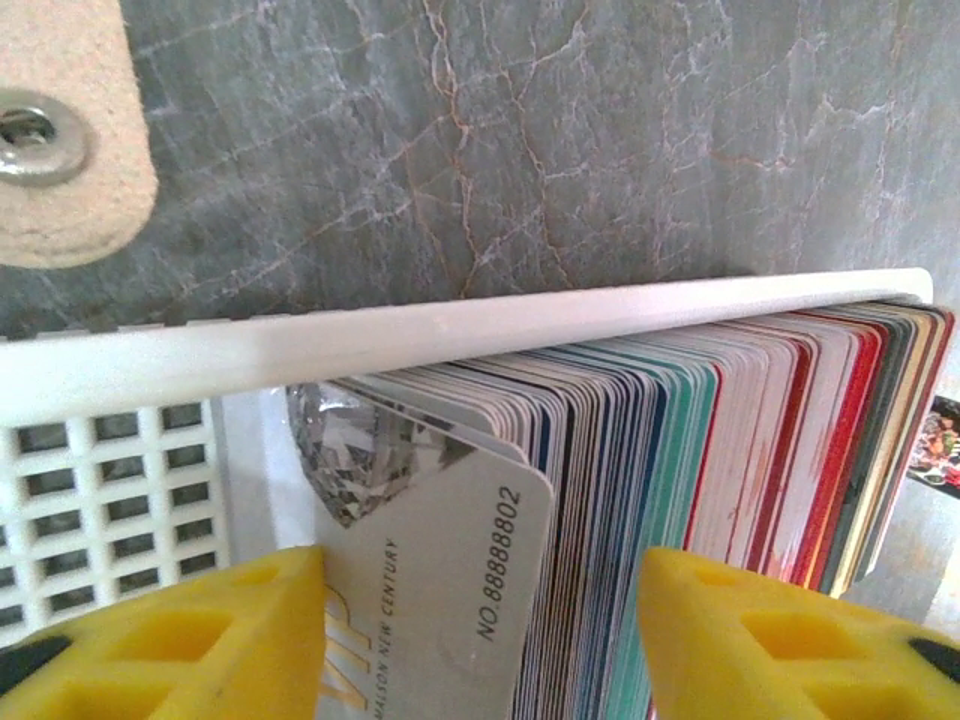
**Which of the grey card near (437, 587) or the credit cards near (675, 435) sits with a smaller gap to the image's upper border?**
The credit cards.

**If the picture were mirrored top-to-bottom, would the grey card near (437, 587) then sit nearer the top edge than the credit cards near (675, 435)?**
Yes.

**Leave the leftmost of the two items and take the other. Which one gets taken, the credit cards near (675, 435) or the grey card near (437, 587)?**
The credit cards.

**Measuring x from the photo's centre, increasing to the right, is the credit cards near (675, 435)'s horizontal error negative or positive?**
Positive.

